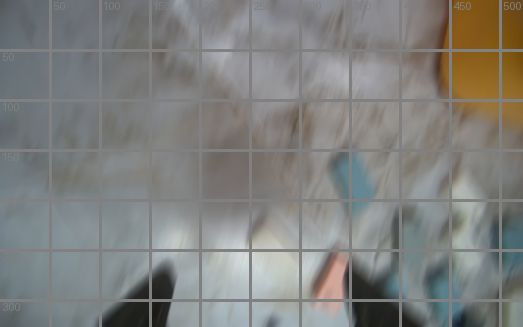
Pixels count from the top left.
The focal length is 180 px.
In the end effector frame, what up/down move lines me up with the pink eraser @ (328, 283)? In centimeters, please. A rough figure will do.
7 down

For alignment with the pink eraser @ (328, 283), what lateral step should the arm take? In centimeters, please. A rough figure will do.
6 right

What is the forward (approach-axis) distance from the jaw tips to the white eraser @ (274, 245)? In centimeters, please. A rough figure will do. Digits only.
5

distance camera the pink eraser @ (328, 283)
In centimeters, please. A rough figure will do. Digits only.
16

